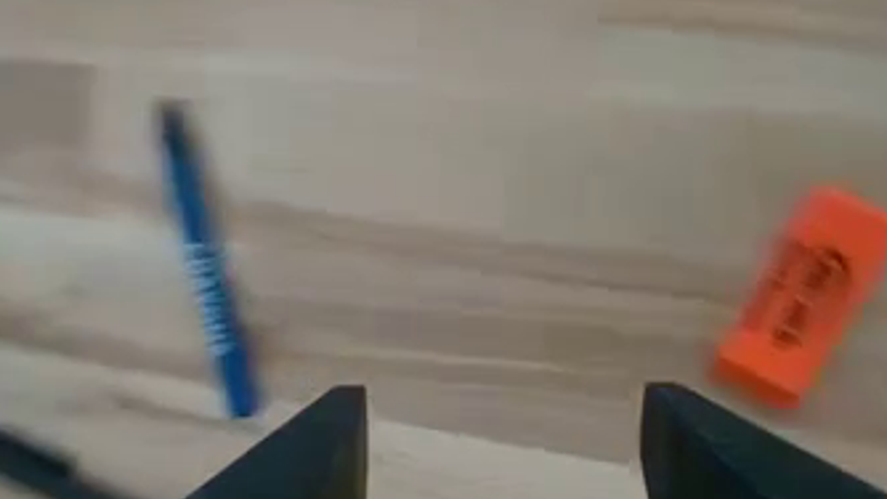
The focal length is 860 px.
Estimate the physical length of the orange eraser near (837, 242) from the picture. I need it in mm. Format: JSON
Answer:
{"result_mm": 47}
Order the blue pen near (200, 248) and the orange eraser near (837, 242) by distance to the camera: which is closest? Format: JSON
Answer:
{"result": "orange eraser"}
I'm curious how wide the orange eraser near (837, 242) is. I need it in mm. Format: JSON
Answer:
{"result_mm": 20}
